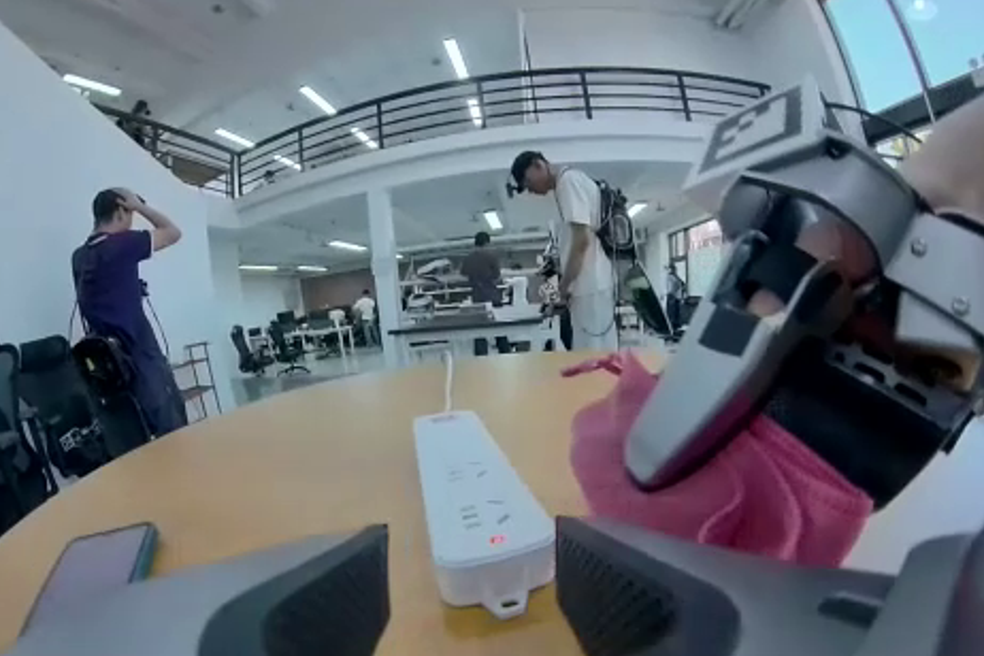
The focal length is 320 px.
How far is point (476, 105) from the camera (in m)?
2.960
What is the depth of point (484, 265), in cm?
297.4
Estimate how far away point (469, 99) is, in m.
2.976
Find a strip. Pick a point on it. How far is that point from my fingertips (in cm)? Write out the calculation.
Where the fingertips would meet: pixel (496, 513), depth ≈ 11.0 cm
Strip: pixel (478, 499), depth ≈ 15.1 cm
Forward = object depth − fingertip depth = 15.1 − 11.0 = 4.1 cm
Right of the fingertips ≈ -0.6 cm
Down from the fingertips ≈ 1.2 cm
Distance = √(forward² + right² + down²) = √(4.1² + (-0.6)² + 1.2²) = 4.3 cm
